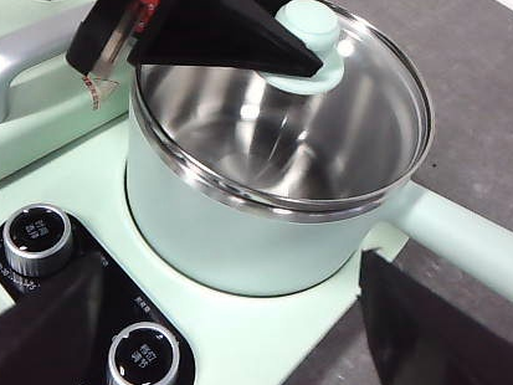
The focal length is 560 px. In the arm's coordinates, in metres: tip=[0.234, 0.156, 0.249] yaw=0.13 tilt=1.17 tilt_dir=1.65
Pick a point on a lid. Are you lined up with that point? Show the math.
Lid: pixel (344, 108)
Where the gripper would land if lowered vertically: below the image
Gap right in the image ≈ 0.081 m
Gap up in the image ≈ 0.181 m
Image right, in the arm's axes = (cos(yaw), sin(yaw)) = (cos(0.13), sin(0.13)) = (0.992, 0.130)
Image up, in the arm's axes = (-sin(yaw), cos(yaw)) = (-0.130, 0.992)
Move = gap right × image right + gap up × image up = 0.081 × (0.992, 0.130) + 0.181 × (-0.130, 0.992) = (0.057, 0.190) m
Target = tip + move = (0.234, 0.156) + (0.057, 0.190) = (0.291, 0.346) m
Distance to move = √(0.057² + 0.190²) = 0.198 m
Lined up (within 0.02 m)? 0.198 ≥ 0.02, so no
